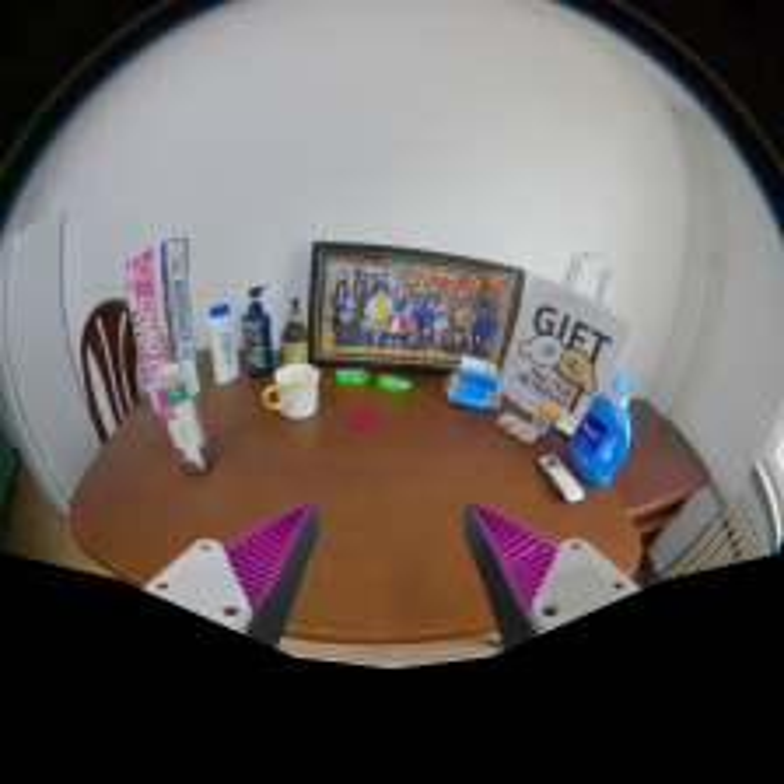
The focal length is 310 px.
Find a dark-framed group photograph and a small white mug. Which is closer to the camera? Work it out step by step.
Dark-framed group photograph: pixel (414, 306), depth: about 81.3 cm
Small white mug: pixel (295, 390), depth: about 59.1 cm
Comparison: 59.1 < 81.3
Closer to the camera: small white mug
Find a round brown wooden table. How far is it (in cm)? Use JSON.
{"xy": [369, 491], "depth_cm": 49.9}
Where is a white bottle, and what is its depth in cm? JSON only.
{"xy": [222, 344], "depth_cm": 66.5}
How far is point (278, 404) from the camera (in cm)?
63.5
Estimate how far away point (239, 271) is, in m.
0.77
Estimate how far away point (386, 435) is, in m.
0.63
